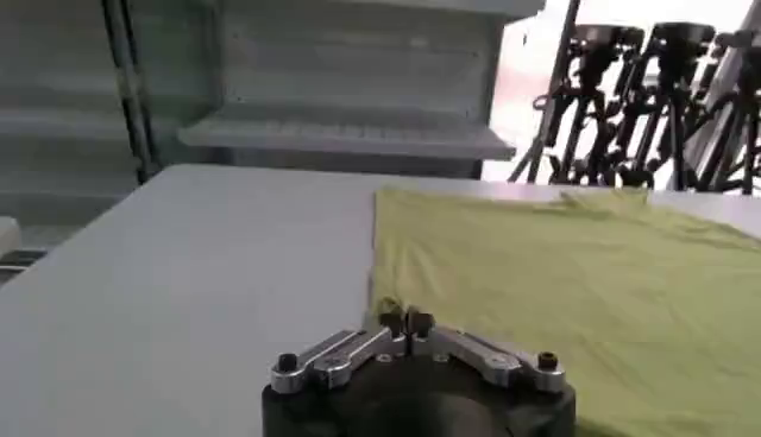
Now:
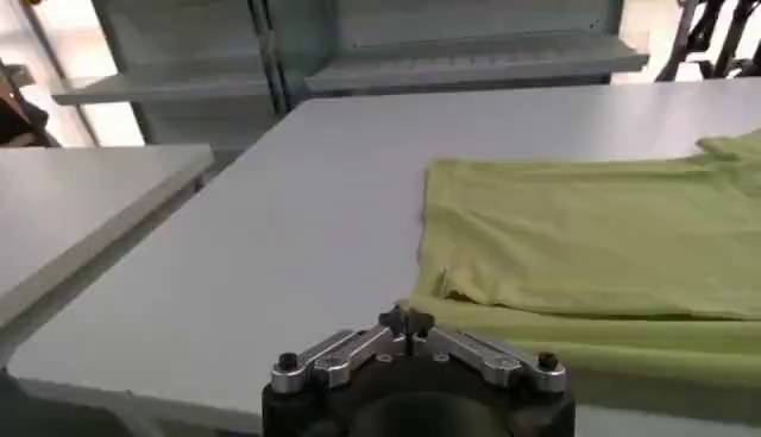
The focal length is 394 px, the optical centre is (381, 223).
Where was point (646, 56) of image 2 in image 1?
[514, 149]
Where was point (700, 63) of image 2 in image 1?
[550, 157]
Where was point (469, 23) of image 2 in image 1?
[358, 93]
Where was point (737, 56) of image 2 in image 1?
[576, 156]
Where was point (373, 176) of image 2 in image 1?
[254, 284]
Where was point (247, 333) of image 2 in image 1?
out of view
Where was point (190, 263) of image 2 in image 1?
out of view
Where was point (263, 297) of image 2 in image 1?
out of view
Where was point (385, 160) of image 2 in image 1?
[270, 260]
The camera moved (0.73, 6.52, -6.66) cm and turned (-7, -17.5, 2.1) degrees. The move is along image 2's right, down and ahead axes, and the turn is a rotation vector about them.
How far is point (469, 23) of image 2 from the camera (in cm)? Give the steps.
Same point in image 1: (358, 93)
Lens distortion: small
Without the rotation = (358, 93) rotated by (7, 17.5, -2.1) degrees = (476, 31)
Shift in y = 31 - 23 = 8 px, too small to triangulate
Depth by eye ≈ 129.5 cm
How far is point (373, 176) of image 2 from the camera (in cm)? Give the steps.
Same point in image 1: (254, 284)
Lens distortion: small
Without the rotation = (254, 284) rotated by (7, 17.5, -2.1) degrees = (381, 236)
Shift in y = 236 - 176 = 60 px
Pixels from centre = 236 - 223 = 13 px
Depth = (focal length × move down - pixels from centre × move ahead) / shift = (394 × 6.52 - 13 × (-6.66)) / 60 = (2568.88 - (-86.58)) / 60 = 2655.46 / 60 = 44.3 cm
